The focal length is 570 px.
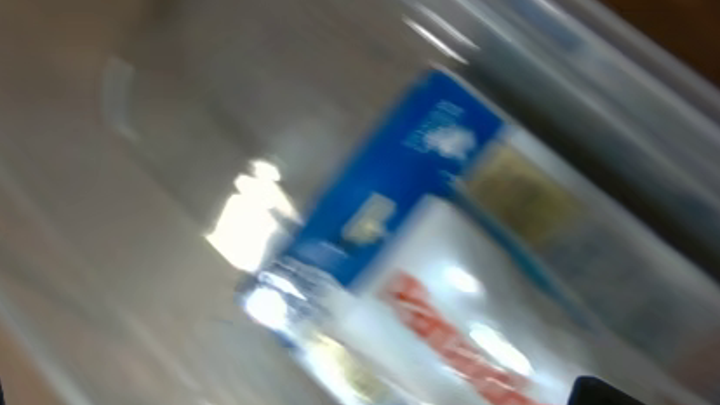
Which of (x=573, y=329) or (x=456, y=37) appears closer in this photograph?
(x=573, y=329)

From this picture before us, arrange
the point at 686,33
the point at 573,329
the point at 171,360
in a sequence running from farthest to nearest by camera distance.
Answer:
the point at 171,360 > the point at 686,33 > the point at 573,329

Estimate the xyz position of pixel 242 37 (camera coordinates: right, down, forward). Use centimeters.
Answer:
(-4.6, -6.4, 21.5)

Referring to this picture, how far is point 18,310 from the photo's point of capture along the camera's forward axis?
251 mm

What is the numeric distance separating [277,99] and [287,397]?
11.7cm

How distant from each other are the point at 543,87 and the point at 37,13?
0.699 ft

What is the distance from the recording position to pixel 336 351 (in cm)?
17.1

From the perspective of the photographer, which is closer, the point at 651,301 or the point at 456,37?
the point at 651,301

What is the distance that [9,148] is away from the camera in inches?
9.66

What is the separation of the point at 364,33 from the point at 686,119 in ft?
0.342

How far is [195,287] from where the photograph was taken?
0.227 m

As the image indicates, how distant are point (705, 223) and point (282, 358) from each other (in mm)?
149

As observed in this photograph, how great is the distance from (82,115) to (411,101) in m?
0.153

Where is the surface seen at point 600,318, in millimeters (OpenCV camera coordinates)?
(62, 30, 155)

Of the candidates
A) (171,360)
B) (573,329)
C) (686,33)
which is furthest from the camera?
(171,360)

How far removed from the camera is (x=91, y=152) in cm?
23.5

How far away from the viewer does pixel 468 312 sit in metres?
0.160

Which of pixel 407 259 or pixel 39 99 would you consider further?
pixel 39 99

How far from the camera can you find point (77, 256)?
0.789ft

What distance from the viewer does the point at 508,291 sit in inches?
6.23

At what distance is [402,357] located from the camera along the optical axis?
0.166 m

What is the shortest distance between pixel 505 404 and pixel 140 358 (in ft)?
0.514

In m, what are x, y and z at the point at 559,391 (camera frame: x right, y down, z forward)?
(0.052, 0.050, 0.155)
